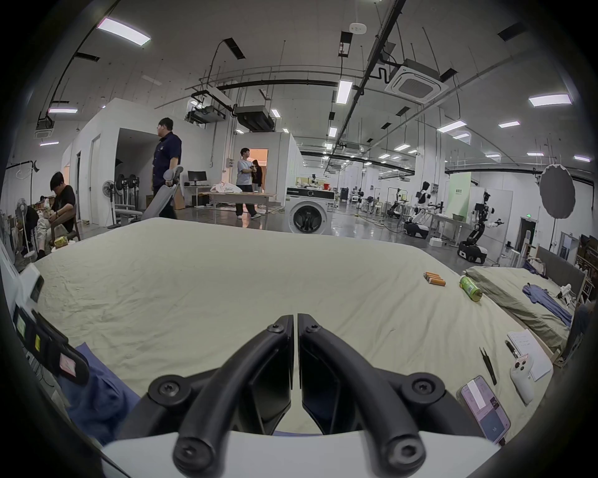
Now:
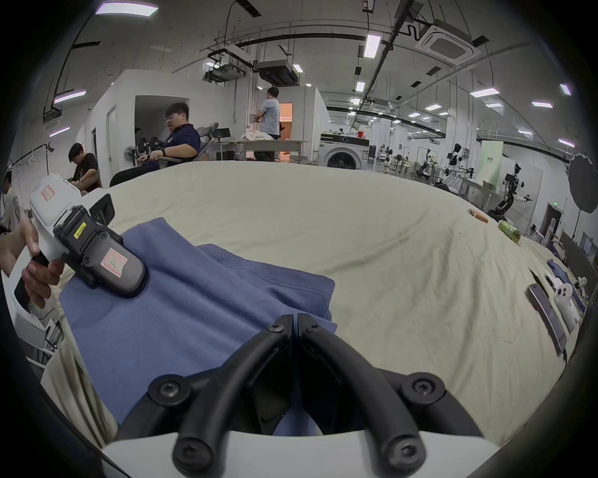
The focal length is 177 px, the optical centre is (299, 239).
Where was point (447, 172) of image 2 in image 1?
[416, 210]
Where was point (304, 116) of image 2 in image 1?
[278, 161]
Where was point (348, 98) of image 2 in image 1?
[321, 143]
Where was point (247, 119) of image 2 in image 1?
[223, 164]
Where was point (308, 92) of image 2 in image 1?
[283, 138]
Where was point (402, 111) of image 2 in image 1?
[373, 153]
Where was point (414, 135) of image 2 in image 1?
[385, 175]
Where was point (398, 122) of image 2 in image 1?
[369, 164]
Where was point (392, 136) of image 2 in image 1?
[364, 177]
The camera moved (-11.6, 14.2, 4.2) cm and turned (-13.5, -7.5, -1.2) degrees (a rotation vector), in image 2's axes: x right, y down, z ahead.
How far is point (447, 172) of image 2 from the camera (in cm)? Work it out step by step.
Match in image 1: (416, 210)
Lens distortion: too large to triangulate
Depth ≈ 338.7 cm
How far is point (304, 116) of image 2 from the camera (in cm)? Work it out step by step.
Match in image 1: (278, 161)
Lens distortion: too large to triangulate
Depth ≈ 568.4 cm
